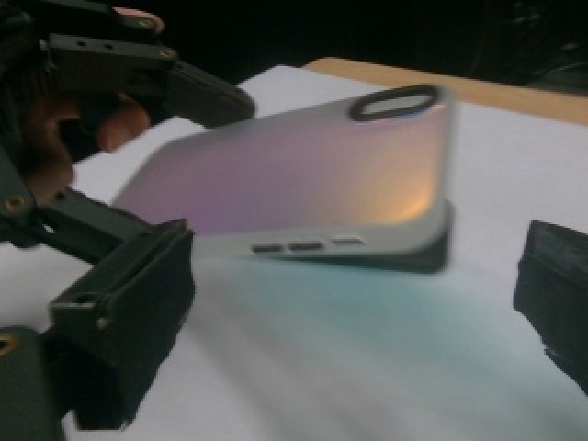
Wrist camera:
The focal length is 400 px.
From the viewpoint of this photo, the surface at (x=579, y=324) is 7 cm away.
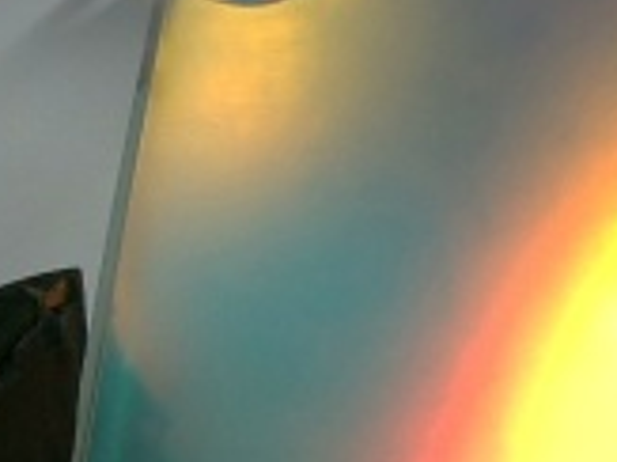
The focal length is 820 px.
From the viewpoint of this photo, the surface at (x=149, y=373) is 9 cm away.
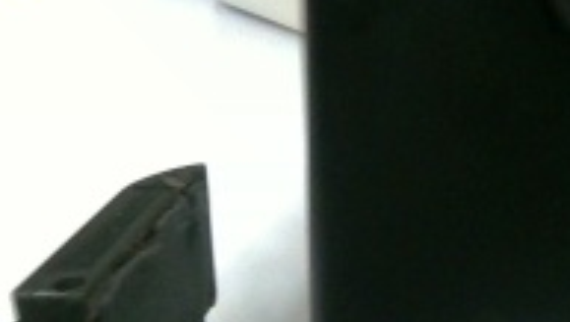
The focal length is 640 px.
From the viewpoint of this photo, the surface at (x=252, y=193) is 28 cm away.
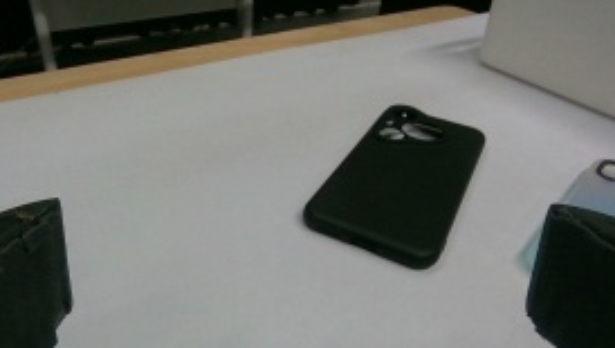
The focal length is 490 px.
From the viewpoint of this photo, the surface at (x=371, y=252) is 27 cm away.
